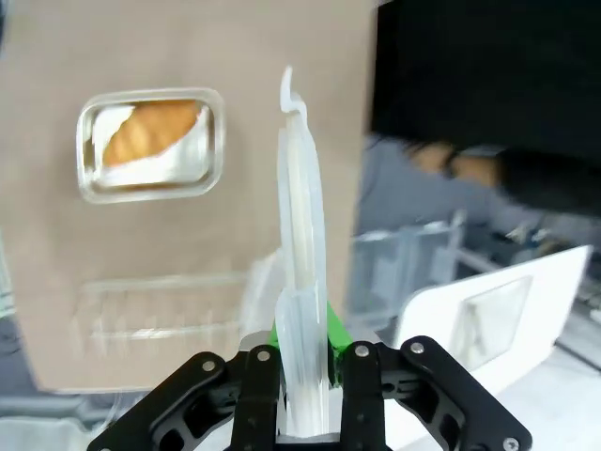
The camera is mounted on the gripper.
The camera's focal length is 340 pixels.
<question>Which is the closer of the two, the surface at 146,334 or the surface at 444,292?
Options: the surface at 146,334 | the surface at 444,292</question>
<answer>the surface at 146,334</answer>
<question>Tell me which of the surface at 202,381 and the surface at 271,224 sits nearer to the lens.
Options: the surface at 202,381 | the surface at 271,224</question>
<answer>the surface at 202,381</answer>
<question>Is the surface at 567,340 more in the foreground than the surface at 120,174?
Options: No | Yes</question>
<answer>No</answer>
<question>Tell me the distance from the viewpoint to the surface at 9,319.
Options: 91 inches | 43 inches | 192 inches</question>
<answer>43 inches</answer>
<question>How far would I have to move to get from the surface at 444,292 to the surface at 9,319 in a straight line?
Options: 67 inches | 237 inches | 126 inches | 35 inches</question>
<answer>67 inches</answer>
